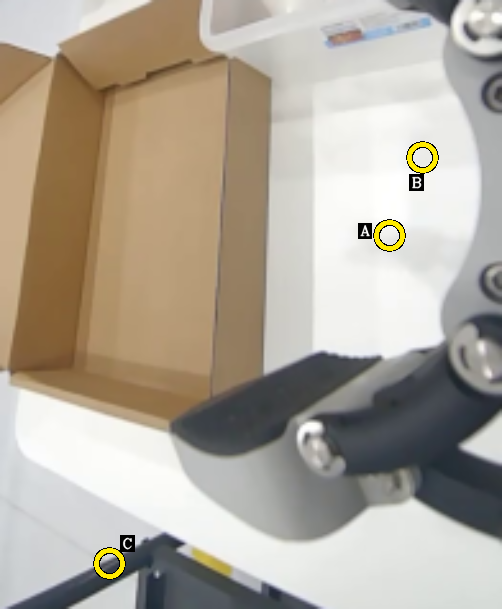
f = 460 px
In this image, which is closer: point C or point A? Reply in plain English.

When point C and point A are compared by distance to the camera, the closer is point A.

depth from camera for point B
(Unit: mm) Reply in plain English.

In this image, the depth of point B is roughly 293 mm.

